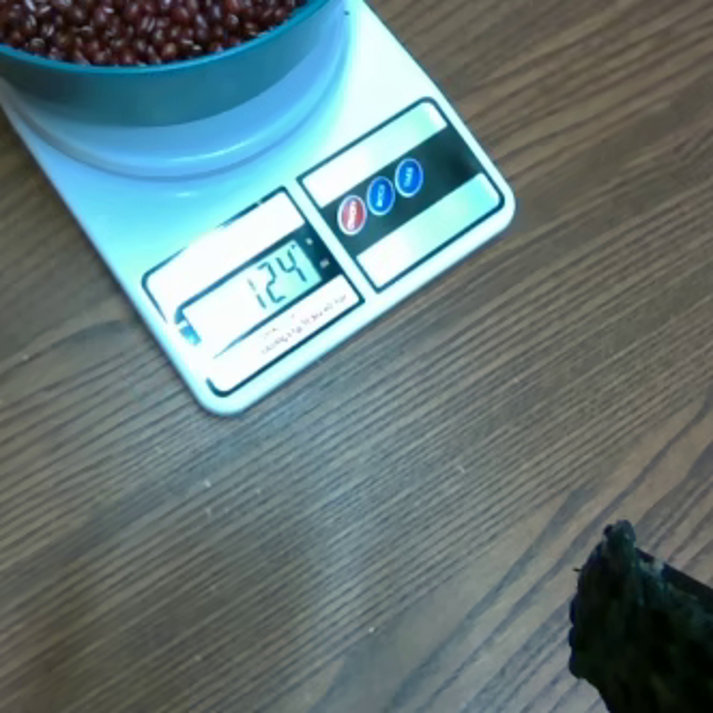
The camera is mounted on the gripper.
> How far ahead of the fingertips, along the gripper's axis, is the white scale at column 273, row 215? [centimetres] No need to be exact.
19
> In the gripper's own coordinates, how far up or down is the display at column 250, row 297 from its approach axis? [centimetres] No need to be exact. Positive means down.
3
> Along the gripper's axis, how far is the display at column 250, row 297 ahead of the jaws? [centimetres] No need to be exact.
17
